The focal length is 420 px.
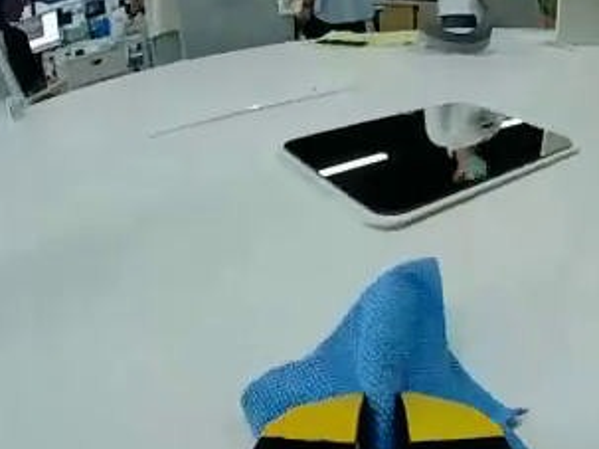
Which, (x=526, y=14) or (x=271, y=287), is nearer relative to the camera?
(x=271, y=287)

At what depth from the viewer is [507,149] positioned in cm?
31.6

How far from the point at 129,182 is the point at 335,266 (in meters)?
0.23

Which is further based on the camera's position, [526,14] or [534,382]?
[526,14]

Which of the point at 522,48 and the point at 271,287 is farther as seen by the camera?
the point at 522,48

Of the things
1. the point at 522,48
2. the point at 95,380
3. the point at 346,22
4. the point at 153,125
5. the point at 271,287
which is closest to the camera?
the point at 95,380

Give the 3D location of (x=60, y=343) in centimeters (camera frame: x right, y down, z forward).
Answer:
(-13.1, 6.3, 19.2)

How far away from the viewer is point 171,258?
0.813 feet

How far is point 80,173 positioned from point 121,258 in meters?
0.20

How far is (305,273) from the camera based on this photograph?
221 mm

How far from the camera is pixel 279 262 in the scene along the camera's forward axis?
233 mm

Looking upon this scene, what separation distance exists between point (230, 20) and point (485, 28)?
116.1 cm

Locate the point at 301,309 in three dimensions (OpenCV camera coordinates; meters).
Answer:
(0.000, 0.041, 0.198)

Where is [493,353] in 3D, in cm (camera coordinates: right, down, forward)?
(8.0, 5.6, 15.7)

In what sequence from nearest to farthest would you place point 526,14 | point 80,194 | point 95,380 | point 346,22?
point 95,380 → point 80,194 → point 526,14 → point 346,22

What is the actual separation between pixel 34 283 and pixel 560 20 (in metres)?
1.27

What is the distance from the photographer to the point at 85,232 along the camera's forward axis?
28.9 centimetres

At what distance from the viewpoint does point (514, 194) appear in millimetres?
265

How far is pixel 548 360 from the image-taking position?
0.15 m

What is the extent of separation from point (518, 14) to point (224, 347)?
178.2 centimetres

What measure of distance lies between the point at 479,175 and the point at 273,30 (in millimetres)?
1652

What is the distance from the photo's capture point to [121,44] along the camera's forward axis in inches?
88.83

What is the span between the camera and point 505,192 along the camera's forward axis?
10.58 inches
